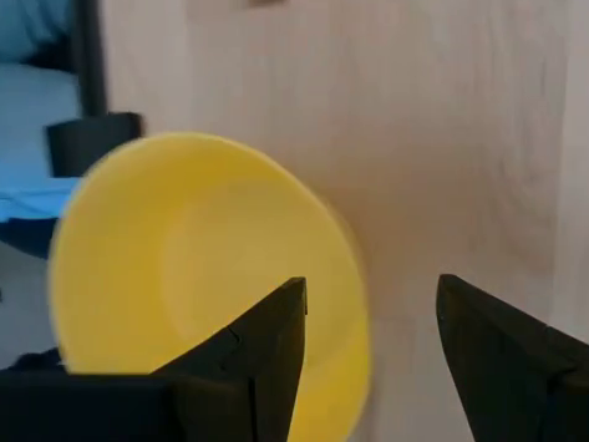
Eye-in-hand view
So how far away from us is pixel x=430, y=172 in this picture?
Estimated at 14.0 cm.
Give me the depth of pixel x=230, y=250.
17.4 cm or so.
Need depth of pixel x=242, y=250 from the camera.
The camera is 17.3 cm from pixel x=242, y=250.
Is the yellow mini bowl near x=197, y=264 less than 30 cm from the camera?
Yes
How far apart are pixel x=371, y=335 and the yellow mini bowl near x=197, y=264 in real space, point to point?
Looks like 8.1 cm.
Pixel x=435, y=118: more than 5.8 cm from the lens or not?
Yes
